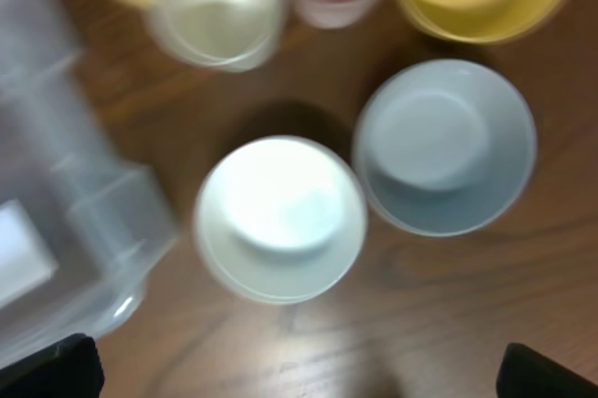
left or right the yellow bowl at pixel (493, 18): right
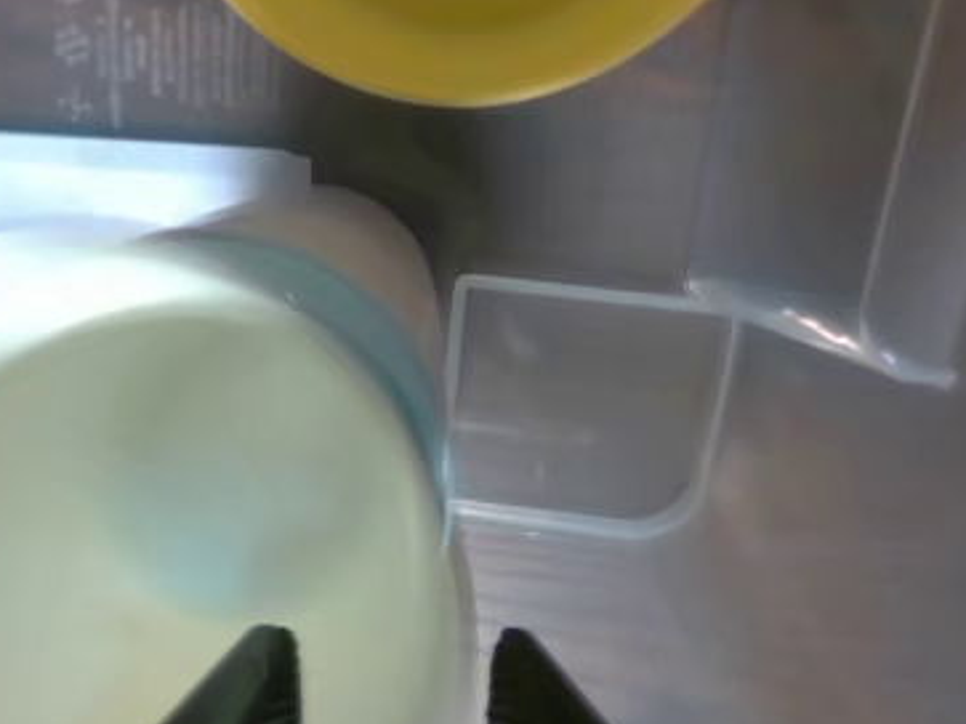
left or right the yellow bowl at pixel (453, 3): right
